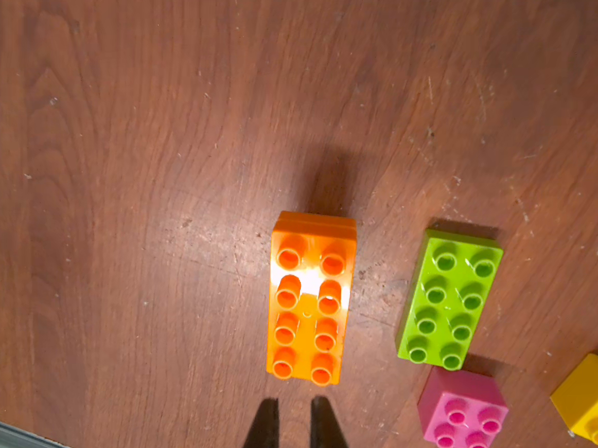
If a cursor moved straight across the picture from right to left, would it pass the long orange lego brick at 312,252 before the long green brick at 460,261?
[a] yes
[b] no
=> b
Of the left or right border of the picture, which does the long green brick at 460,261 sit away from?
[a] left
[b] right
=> a
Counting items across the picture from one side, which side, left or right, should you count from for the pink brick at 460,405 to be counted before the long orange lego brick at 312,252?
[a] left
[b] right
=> b
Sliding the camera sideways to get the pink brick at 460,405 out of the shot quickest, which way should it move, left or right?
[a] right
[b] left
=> b
